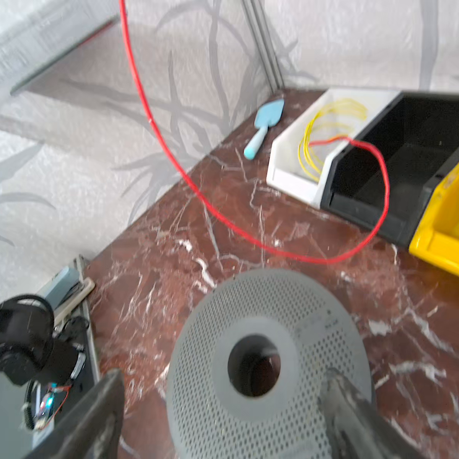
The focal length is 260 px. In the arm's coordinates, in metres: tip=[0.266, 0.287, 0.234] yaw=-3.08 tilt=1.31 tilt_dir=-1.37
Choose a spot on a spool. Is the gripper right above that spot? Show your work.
Spool: at (258, 310)
Spot straight below the gripper: (313, 451)
Error right in the picture ~ -0.028 m
Error up in the picture ~ 0.115 m
Picture right, in the arm's axes = (cos(yaw), sin(yaw)) = (cos(-3.08), sin(-3.08)) = (-0.998, -0.062)
Picture up, in the arm's axes = (-sin(yaw), cos(yaw)) = (0.062, -0.998)
Move = error right * picture right + error up * picture up = -0.028 * (-0.998, -0.062) + 0.115 * (0.062, -0.998) = (0.035, -0.113) m
Target = tip + move = (0.266, 0.287) + (0.035, -0.113) = (0.301, 0.174) m
Distance to move = sqrt(0.035**2 + (-0.113)**2) = 0.118 m
Lined up (within 0.02 m)? 0.118 >= 0.02, so no
